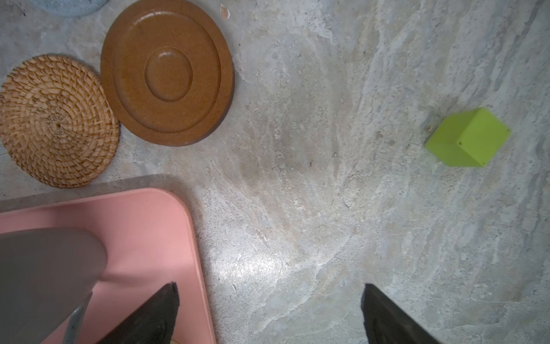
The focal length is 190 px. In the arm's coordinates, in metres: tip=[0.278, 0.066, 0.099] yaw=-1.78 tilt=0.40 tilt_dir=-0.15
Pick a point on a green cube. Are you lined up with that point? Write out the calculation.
Green cube: at (470, 135)
Where the gripper would land: (270, 232)
Offset right in the image ≈ 0.148 m
Offset up in the image ≈ 0.080 m
Image right, in the arm's axes = (cos(yaw), sin(yaw)) = (cos(-1.78), sin(-1.78)) = (-0.208, -0.978)
Image up, in the arm's axes = (-sin(yaw), cos(yaw)) = (0.978, -0.208)
Move = offset right * image right + offset up * image up = 0.148 * (-0.208, -0.978) + 0.080 * (0.978, -0.208) = (0.047, -0.161) m
New position = tip + move = (0.278, 0.066) + (0.047, -0.161) = (0.325, -0.095) m
Length of the move = sqrt(0.047^2 + (-0.161)^2) = 0.168 m
Lined up (within 0.02 m)? 0.168 >= 0.02, so no
